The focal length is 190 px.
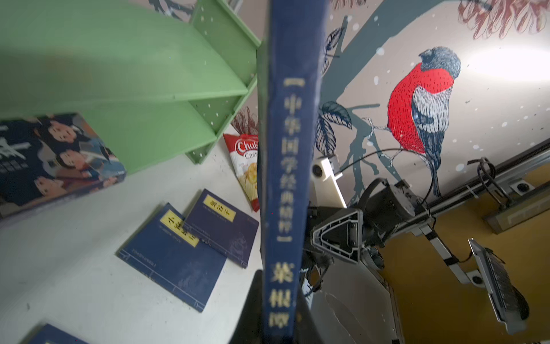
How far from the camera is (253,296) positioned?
75 mm

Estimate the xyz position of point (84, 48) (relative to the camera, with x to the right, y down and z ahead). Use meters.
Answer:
(-0.201, -0.119, 0.205)

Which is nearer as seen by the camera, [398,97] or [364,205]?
[364,205]

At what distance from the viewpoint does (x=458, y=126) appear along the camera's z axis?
0.596 meters

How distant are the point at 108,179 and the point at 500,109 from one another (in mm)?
932

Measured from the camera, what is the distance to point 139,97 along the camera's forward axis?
21.7 centimetres

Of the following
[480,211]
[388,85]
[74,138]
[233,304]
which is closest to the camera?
[74,138]

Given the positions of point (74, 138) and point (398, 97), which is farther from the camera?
point (398, 97)

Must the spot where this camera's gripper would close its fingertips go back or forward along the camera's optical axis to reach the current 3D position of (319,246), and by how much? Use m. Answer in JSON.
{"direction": "forward", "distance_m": 0.136}

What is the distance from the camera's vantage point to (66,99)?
160 mm

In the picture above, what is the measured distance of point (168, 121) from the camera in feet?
1.425

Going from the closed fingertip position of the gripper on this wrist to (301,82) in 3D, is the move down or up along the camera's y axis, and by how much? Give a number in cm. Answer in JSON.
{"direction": "up", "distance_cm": 6.7}

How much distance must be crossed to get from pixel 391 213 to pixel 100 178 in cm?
42.5

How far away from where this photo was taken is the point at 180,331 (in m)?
0.336

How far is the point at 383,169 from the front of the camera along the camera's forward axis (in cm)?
72.0

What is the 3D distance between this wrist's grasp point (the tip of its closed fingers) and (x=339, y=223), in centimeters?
18.1

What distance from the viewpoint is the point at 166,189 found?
476 millimetres

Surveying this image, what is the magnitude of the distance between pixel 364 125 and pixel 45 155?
29.90 inches

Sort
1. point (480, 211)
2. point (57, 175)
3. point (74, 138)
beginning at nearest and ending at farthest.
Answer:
point (57, 175), point (74, 138), point (480, 211)

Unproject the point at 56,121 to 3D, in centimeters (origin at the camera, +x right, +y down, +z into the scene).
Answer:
(-29.7, -5.9, 26.3)

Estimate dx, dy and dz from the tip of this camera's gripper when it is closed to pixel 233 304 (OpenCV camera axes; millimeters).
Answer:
(-87, 229, 329)

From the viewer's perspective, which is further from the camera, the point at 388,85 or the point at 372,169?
the point at 372,169

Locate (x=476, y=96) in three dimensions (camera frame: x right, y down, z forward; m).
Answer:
(0.580, -0.191, 0.554)

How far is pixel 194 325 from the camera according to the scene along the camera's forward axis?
353 mm

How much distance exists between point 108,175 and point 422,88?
0.788 metres

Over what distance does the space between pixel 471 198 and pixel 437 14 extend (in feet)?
1.760

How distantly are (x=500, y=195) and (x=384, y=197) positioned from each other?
0.551 metres
